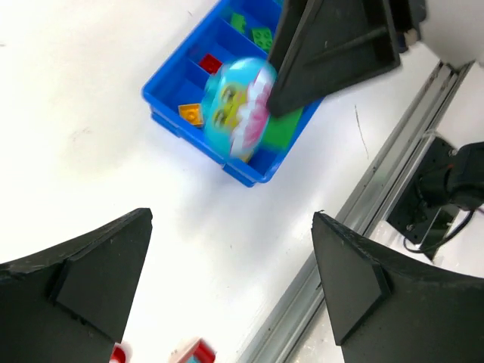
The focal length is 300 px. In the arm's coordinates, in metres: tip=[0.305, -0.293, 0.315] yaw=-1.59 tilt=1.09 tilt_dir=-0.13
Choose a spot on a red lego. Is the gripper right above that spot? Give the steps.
Red lego: pixel (209, 63)
Spot straight below the gripper: (196, 233)
Offset right in the image ≈ 0.007 m
Offset up in the image ≈ 0.256 m
Image right, in the arm's axes = (cos(yaw), sin(yaw)) = (cos(-1.59), sin(-1.59)) = (-0.019, -1.000)
Image up, in the arm's axes = (-sin(yaw), cos(yaw)) = (1.000, -0.019)
Move = offset right × image right + offset up × image up = 0.007 × (-0.019, -1.000) + 0.256 × (1.000, -0.019) = (0.256, -0.012) m
Target = tip + move = (0.305, -0.293) + (0.256, -0.012) = (0.561, -0.305) m
Length of the move = √(0.256² + (-0.012)²) = 0.256 m
Lined up (within 0.02 m)? 0.256 ≥ 0.02, so no
